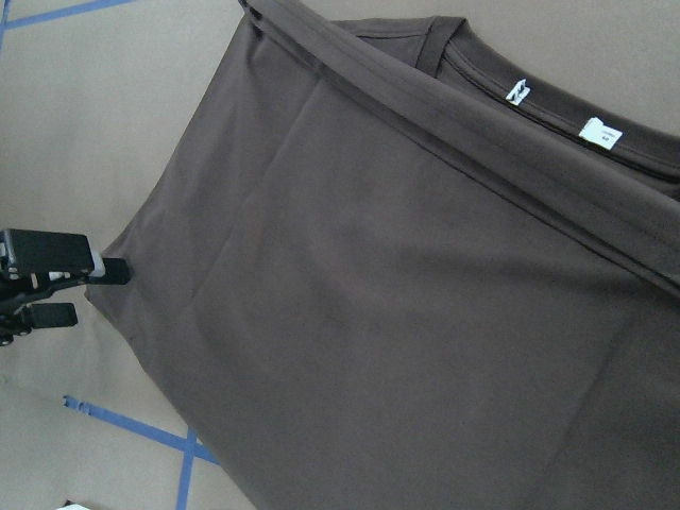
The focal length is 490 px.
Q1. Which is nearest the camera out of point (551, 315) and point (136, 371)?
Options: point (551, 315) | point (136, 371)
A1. point (551, 315)

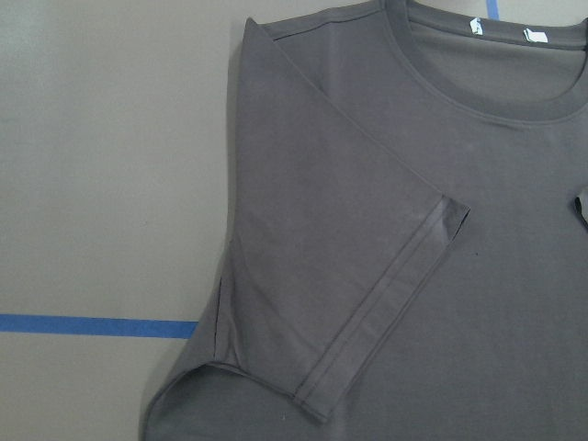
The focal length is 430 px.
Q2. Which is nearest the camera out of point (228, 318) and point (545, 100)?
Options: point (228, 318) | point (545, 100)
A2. point (228, 318)

